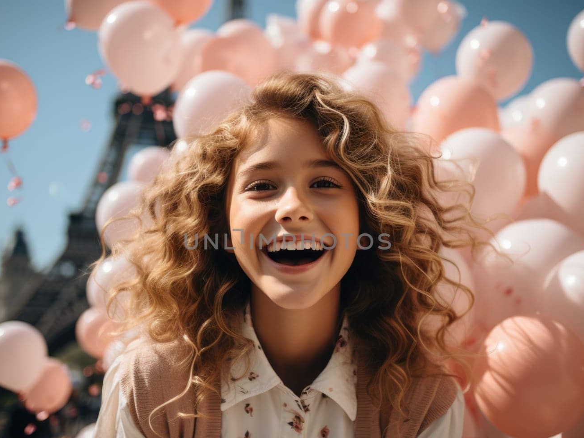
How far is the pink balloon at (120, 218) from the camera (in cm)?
224.0
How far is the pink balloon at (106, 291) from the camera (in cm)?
208.4
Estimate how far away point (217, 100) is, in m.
1.849
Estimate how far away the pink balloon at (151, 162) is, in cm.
260.4
